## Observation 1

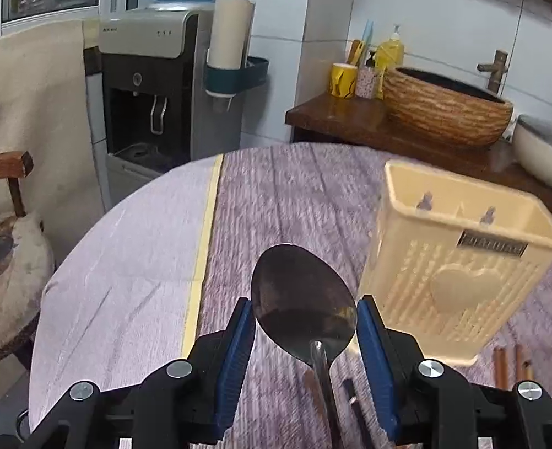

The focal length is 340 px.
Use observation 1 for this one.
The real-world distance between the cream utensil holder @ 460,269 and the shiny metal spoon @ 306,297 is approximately 13.8 cm.
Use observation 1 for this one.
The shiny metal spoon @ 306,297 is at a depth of 11.9 cm.
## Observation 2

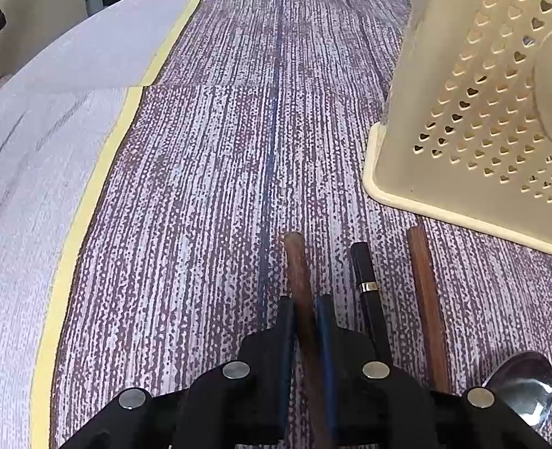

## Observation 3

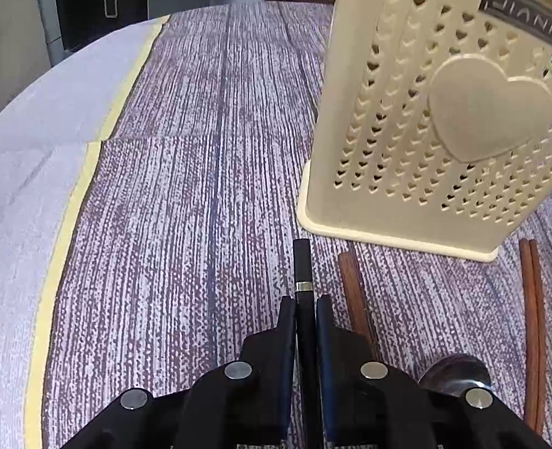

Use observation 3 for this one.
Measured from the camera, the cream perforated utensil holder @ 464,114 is 11.1 cm away.
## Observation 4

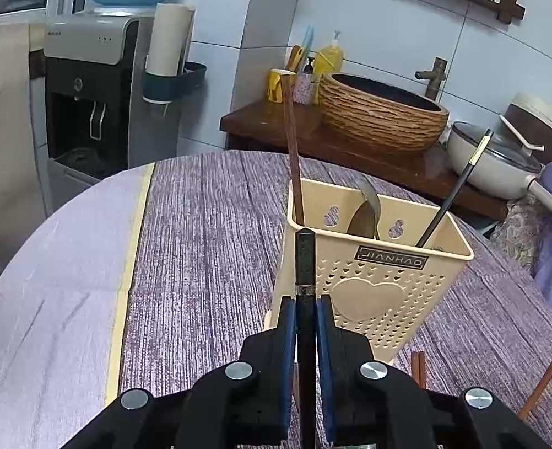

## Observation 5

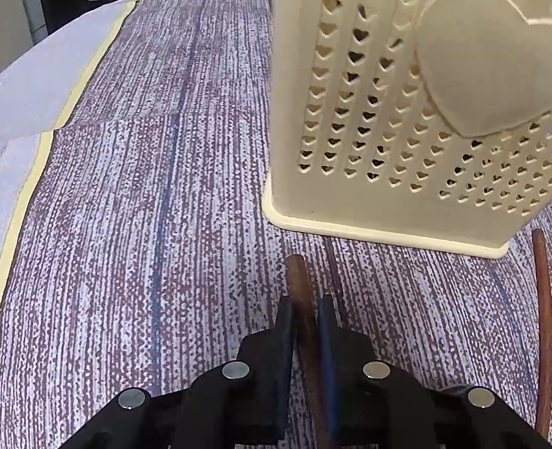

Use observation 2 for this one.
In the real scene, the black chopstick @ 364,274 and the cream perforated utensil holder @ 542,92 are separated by 10.1 cm, point to point.
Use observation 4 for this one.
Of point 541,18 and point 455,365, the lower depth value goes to point 455,365.
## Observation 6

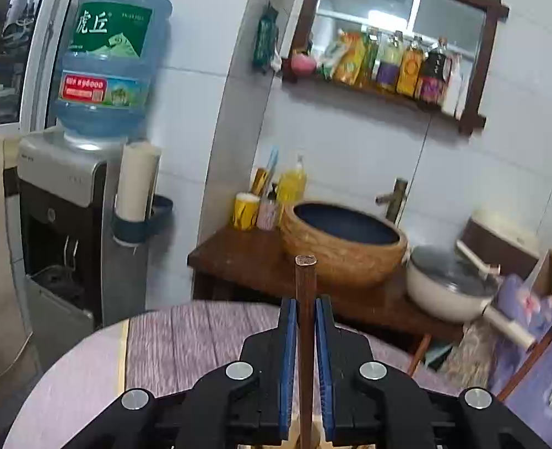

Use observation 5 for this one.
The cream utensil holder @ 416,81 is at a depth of 8.3 cm.
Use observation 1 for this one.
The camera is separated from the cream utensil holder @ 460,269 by 20.1 cm.
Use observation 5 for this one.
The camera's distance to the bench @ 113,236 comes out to 14.6 cm.
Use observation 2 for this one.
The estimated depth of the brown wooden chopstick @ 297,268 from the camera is 13.7 cm.
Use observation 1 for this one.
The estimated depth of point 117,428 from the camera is 6.5 cm.
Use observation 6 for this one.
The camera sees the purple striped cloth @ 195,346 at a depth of 57.2 cm.
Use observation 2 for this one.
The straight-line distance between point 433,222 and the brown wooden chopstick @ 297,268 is 7.5 cm.
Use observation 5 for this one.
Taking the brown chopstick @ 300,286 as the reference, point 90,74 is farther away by 9.3 cm.
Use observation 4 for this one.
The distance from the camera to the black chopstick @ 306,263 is 11.7 cm.
